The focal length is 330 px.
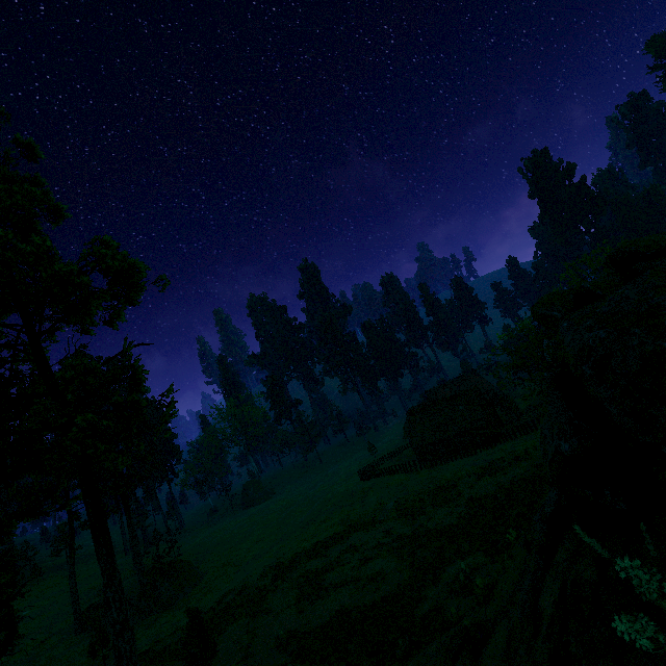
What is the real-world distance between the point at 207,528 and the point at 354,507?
47324mm

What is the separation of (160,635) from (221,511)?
50228mm

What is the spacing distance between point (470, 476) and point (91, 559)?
263 ft

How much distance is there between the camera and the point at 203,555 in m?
48.4

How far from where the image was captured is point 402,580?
18.4 metres

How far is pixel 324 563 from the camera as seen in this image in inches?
1089

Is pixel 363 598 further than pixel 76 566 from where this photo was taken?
No

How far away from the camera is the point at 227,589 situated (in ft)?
105

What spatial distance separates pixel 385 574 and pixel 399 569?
3.62 ft

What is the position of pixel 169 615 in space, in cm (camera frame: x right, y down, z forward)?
(-1632, 2813, 3316)

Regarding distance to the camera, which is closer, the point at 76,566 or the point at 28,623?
the point at 28,623

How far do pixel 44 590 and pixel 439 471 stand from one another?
2738 inches

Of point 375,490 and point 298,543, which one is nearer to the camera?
point 298,543

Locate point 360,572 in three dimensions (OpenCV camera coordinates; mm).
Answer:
(1874, 16297, 22625)

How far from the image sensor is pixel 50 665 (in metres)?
31.8

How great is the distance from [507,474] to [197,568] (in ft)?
121

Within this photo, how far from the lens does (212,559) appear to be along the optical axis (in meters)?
44.6

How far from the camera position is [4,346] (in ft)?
44.6

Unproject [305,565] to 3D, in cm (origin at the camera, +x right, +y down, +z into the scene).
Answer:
(-242, 2039, 2919)

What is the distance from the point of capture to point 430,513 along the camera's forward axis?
97.1 ft

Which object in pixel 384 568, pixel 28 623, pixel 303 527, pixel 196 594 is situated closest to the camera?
pixel 384 568

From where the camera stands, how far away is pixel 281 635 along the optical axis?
17.4 metres

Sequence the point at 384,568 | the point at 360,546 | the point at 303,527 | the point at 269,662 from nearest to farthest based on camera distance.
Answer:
the point at 269,662
the point at 384,568
the point at 360,546
the point at 303,527
